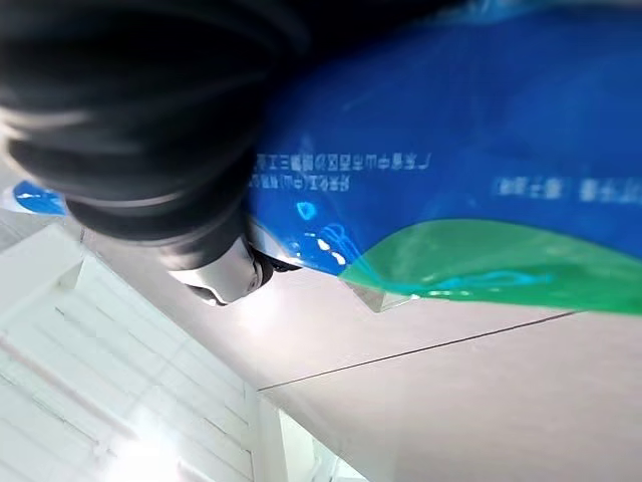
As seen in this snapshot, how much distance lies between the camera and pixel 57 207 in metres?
0.157

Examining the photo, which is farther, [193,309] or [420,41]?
[193,309]

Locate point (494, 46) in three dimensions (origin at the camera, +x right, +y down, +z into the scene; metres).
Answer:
(0.030, -0.033, 0.050)

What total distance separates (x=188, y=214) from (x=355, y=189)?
3.7cm

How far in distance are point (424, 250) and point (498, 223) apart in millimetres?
19

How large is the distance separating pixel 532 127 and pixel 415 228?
1.04 inches

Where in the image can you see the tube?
[451,201]

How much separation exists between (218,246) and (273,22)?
5.1 centimetres

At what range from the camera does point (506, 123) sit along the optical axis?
0.049 metres

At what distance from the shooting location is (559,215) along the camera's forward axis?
0.144 feet

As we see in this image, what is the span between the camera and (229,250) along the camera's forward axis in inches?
3.46

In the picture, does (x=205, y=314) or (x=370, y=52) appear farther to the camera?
(x=205, y=314)

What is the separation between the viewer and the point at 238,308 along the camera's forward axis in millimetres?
1061

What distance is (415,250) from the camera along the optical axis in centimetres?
7.1

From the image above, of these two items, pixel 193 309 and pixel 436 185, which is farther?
pixel 193 309

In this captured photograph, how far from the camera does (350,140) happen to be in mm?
67

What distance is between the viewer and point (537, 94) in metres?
0.044

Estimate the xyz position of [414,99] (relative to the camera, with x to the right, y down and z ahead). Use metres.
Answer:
(0.020, -0.029, 0.058)
